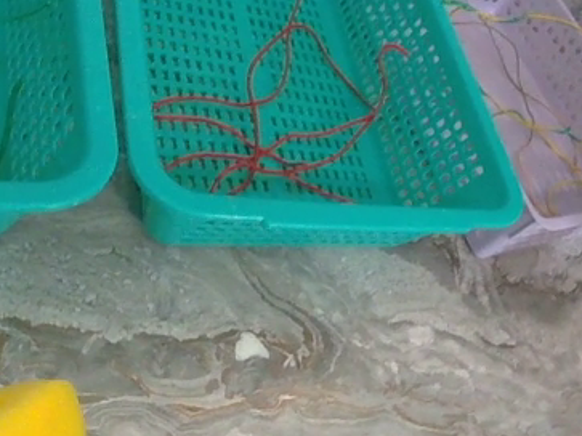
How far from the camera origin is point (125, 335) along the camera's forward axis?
1.217 ft

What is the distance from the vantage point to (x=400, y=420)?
16.38 inches

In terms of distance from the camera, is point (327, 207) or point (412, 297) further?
point (412, 297)

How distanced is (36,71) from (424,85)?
0.906ft

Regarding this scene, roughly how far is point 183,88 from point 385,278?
204 mm

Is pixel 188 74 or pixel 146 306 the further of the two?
pixel 188 74

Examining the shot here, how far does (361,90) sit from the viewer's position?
55.1cm

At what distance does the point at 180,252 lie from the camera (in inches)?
16.15

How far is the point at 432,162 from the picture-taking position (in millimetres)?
474

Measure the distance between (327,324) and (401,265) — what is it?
88 mm

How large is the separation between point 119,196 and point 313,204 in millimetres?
141

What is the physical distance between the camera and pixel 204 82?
0.484m

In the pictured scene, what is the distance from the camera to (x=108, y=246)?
0.393 metres

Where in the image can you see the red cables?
(266, 114)

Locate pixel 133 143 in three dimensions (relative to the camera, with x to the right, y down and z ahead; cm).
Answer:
(-7.2, -3.5, 30.7)

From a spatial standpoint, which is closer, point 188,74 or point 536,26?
point 188,74

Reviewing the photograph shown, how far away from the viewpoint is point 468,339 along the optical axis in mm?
475

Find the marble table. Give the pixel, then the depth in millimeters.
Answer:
[348, 324], 436 millimeters

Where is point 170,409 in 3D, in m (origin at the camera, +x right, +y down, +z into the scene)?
(-0.064, 0.104, 0.361)
